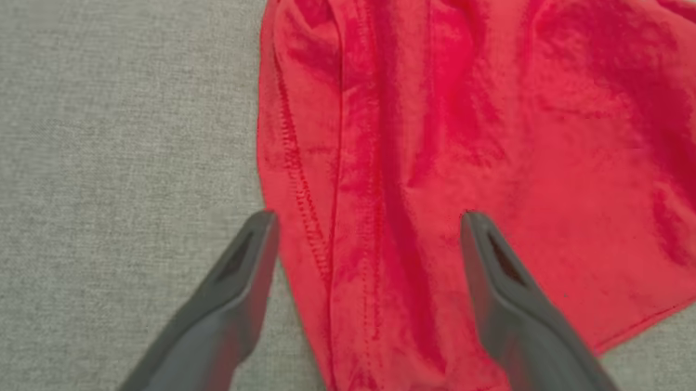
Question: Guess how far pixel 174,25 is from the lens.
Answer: ~21.2 cm.

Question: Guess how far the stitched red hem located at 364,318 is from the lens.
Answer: ~14.8 cm.

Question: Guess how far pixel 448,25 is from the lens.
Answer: ~21.2 cm.

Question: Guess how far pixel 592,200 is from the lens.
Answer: ~18.7 cm.

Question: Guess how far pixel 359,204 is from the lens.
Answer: ~16.8 cm.

